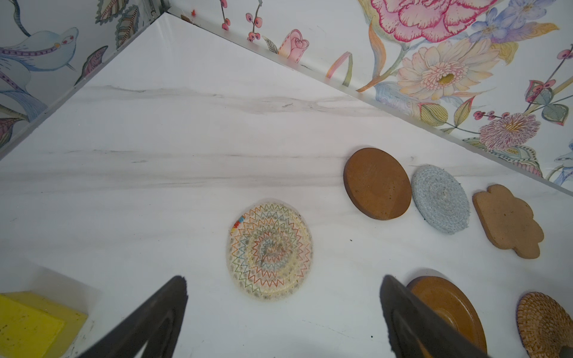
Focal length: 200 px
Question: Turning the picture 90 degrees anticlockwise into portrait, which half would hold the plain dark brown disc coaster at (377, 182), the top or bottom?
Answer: Top.

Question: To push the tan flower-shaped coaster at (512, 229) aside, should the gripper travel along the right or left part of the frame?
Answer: Right.

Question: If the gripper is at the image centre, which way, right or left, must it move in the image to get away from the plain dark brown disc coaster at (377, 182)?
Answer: Left.

